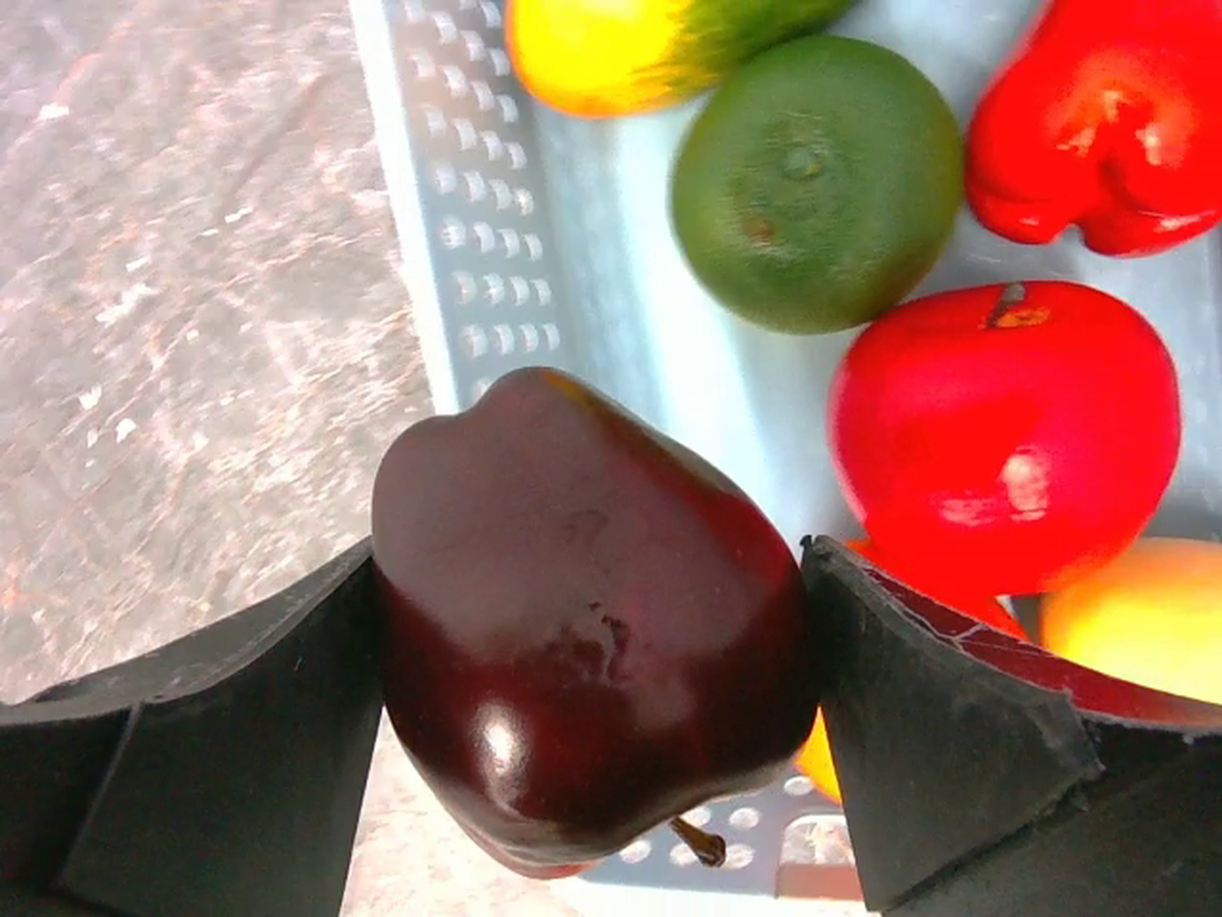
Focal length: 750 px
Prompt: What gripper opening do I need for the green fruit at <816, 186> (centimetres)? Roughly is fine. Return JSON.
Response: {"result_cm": 7}

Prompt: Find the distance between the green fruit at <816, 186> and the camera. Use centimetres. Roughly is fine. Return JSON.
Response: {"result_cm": 18}

